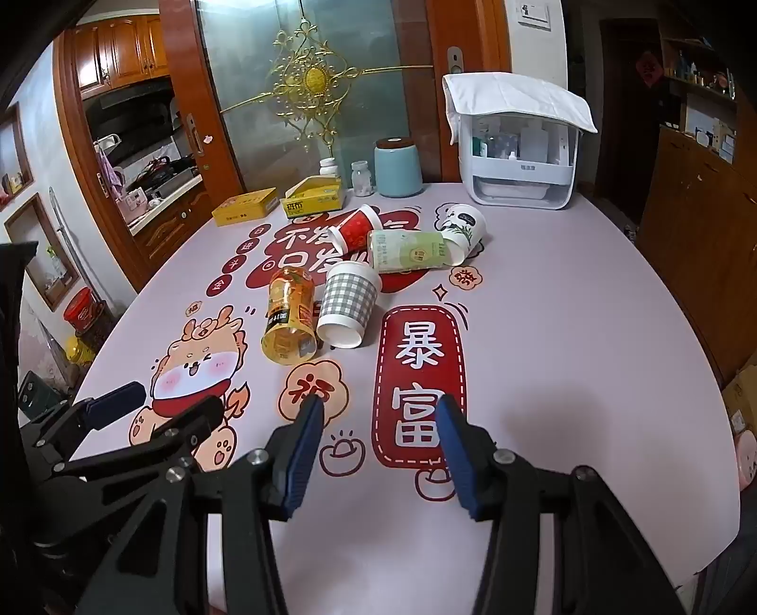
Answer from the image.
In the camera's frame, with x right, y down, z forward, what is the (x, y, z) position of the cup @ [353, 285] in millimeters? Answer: (-29, -46, 325)
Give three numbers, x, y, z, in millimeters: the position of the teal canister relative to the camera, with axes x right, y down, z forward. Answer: (36, -372, 559)
